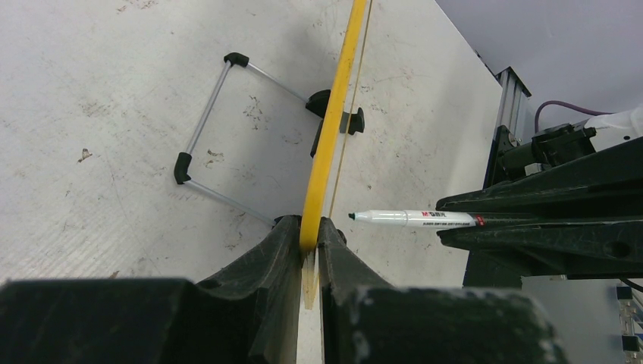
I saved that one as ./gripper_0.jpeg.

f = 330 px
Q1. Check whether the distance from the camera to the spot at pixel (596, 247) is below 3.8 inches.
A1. No

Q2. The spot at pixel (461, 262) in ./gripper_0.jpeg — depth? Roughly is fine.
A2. I'd estimate 18 inches.

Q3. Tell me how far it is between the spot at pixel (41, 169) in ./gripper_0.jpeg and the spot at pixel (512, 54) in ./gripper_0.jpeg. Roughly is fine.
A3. Estimated: 34 inches.

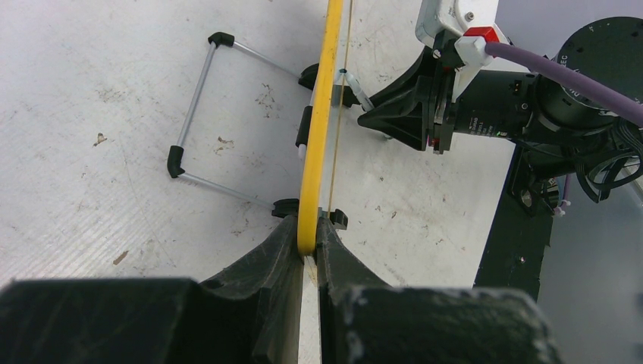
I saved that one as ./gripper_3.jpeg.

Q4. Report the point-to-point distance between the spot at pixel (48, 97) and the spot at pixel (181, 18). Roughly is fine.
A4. I'd say 5 inches.

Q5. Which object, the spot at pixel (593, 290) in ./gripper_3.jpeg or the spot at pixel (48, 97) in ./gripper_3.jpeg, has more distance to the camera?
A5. The spot at pixel (593, 290) in ./gripper_3.jpeg is further away.

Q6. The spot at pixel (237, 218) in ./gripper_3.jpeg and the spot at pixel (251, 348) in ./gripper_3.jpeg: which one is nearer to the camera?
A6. It's the spot at pixel (251, 348) in ./gripper_3.jpeg.

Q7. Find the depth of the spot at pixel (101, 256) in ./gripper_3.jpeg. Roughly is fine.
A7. I'd estimate 9 inches.

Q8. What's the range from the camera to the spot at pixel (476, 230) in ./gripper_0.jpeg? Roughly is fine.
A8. About 7 inches from the camera.

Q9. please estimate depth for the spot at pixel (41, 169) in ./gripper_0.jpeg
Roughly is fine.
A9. Estimated at 9 inches.

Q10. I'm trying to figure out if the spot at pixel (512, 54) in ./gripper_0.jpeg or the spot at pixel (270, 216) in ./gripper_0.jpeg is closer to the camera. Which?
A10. The spot at pixel (270, 216) in ./gripper_0.jpeg sits closer.

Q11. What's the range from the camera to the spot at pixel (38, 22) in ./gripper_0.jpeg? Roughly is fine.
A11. Estimated at 10 inches.

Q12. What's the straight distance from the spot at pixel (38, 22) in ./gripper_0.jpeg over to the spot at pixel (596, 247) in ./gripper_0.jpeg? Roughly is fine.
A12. Just about 15 inches.

